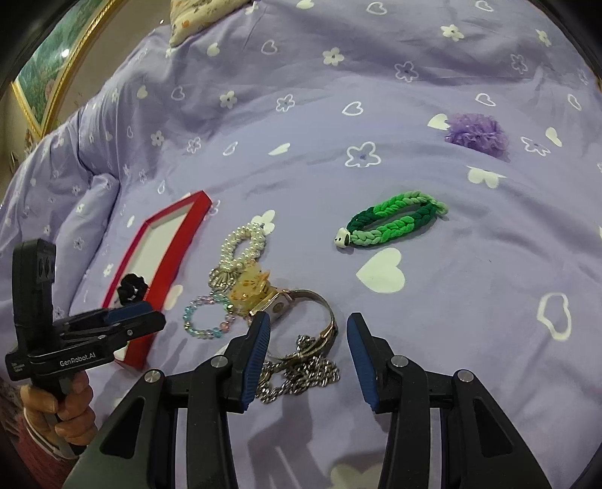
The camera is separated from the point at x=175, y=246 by 28.5 centimetres.
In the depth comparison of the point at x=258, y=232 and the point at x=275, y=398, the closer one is the point at x=275, y=398.
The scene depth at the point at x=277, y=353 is 16.0 centimetres.
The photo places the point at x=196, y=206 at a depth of 32.8 centimetres.
